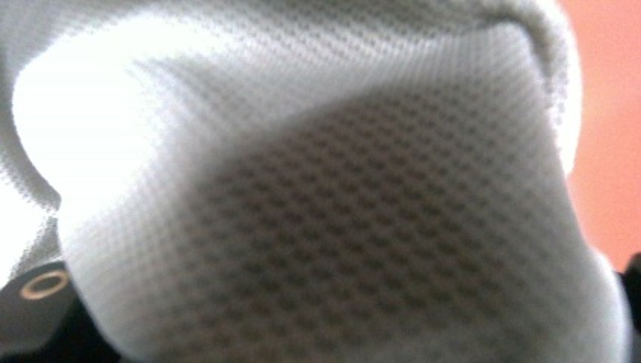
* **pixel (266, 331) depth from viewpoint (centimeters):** 4.5
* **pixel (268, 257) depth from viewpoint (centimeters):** 4.9
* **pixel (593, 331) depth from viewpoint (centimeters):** 4.7
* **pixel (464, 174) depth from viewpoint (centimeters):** 5.3
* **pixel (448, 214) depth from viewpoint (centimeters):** 5.1
